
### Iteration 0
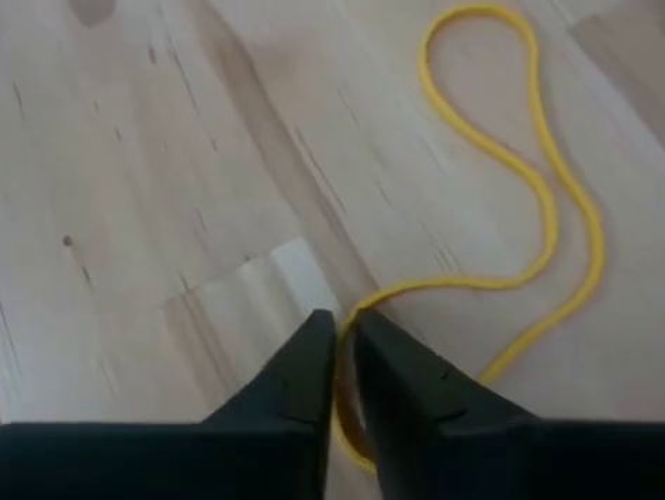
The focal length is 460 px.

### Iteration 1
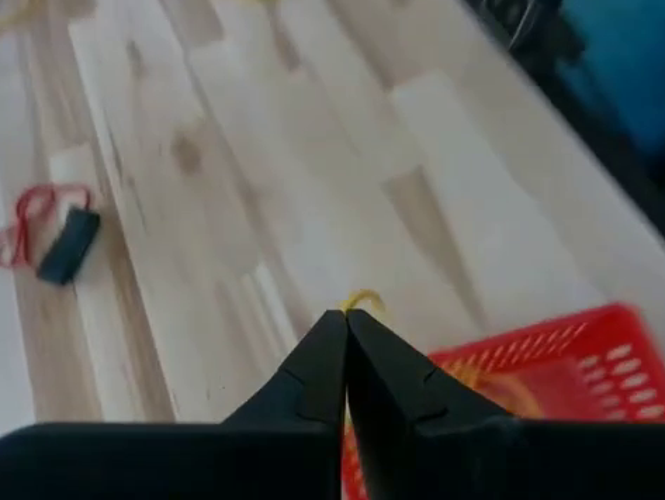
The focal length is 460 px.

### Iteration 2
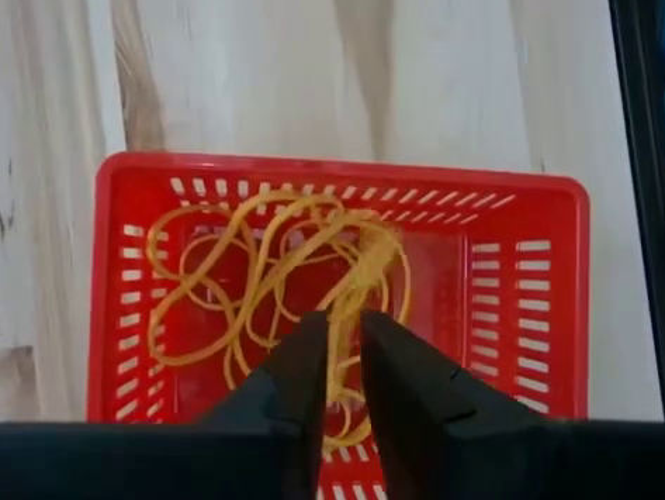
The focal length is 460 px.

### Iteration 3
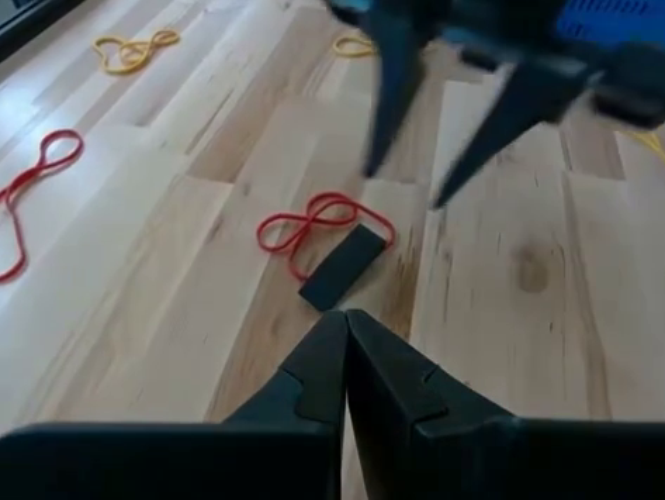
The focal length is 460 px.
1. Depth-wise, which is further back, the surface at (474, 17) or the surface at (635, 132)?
The surface at (635, 132)
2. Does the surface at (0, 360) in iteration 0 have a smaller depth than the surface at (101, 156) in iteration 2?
Yes
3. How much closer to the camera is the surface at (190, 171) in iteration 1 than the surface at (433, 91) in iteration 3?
5.6 cm
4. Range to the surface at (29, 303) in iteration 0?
~10.5 cm
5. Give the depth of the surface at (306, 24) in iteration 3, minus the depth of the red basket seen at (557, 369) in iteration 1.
20.9 cm
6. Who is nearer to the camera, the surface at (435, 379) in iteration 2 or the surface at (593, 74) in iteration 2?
The surface at (435, 379) in iteration 2
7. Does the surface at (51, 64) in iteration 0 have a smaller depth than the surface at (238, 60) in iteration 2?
Yes
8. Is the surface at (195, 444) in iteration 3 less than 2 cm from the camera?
No
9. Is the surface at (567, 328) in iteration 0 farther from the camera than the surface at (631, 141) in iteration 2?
No
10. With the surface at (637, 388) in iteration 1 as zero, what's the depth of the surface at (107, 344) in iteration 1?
~6.1 cm
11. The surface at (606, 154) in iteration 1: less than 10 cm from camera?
No
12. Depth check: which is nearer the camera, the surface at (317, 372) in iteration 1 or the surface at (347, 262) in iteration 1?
The surface at (317, 372) in iteration 1
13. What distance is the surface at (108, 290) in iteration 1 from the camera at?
~30.7 cm
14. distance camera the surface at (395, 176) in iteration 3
~32.3 cm
